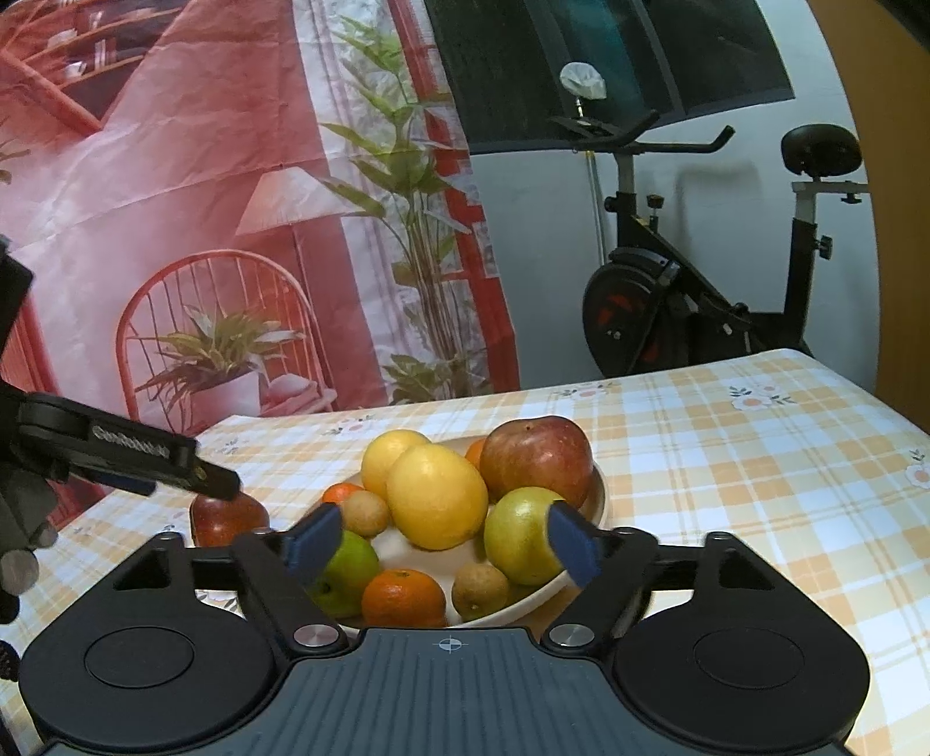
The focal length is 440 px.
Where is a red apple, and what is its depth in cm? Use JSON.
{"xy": [547, 452], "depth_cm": 21.7}
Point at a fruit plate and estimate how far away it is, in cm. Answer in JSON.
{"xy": [395, 552], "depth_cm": 25.0}
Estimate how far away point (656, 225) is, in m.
1.06
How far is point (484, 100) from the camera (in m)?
1.40
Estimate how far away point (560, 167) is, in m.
1.42
